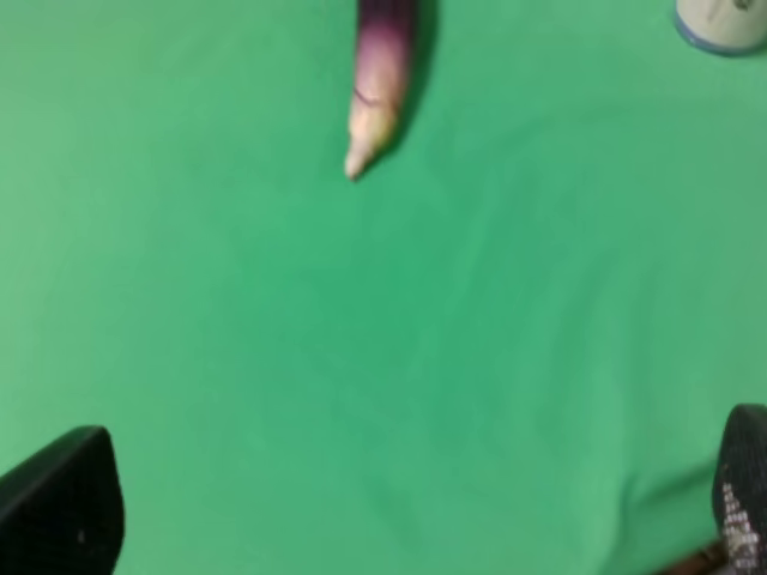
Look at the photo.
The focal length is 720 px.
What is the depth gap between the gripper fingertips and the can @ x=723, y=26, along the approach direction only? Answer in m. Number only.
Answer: 0.389
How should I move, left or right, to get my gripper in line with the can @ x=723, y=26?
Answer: right
